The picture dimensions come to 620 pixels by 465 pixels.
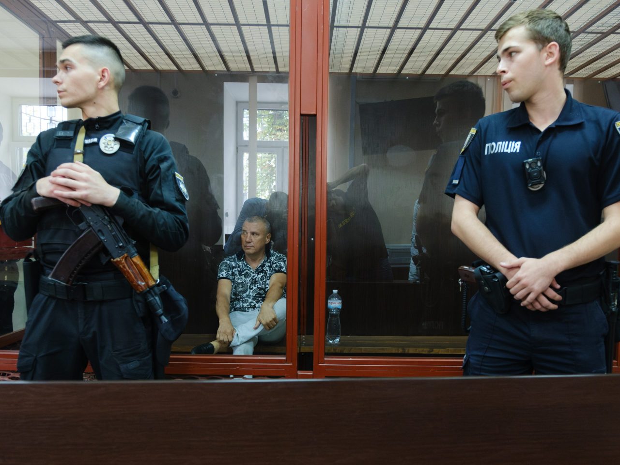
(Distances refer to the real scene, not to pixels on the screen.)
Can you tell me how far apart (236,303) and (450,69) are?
5.51 ft

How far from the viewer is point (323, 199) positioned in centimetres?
225

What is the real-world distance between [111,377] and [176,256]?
1.05 metres

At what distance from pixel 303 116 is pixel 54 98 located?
132 centimetres

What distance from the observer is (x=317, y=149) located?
7.31 feet

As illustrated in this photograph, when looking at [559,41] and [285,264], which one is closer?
[559,41]

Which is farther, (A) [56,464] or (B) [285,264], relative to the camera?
(B) [285,264]

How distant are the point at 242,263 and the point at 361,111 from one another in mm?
1017

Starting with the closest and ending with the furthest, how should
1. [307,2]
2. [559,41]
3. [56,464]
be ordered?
[56,464]
[559,41]
[307,2]

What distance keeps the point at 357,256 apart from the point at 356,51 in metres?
1.07

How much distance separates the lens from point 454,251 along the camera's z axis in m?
2.47

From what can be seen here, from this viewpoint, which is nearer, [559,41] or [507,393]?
[507,393]

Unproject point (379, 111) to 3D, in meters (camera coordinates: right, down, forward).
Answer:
(0.37, -0.64, 2.41)

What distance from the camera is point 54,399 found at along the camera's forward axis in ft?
1.94

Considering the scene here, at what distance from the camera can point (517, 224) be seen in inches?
54.2

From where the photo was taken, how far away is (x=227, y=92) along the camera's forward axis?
2382 millimetres

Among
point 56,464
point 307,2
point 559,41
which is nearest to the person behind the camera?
point 56,464

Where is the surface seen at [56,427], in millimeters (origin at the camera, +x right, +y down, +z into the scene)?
(-323, 249, 577)

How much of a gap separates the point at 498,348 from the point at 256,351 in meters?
1.33

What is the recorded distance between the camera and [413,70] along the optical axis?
240 cm

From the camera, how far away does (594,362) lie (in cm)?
129

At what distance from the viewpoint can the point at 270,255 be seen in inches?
92.6

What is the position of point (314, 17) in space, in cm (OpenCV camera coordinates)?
(2, -104, 218)
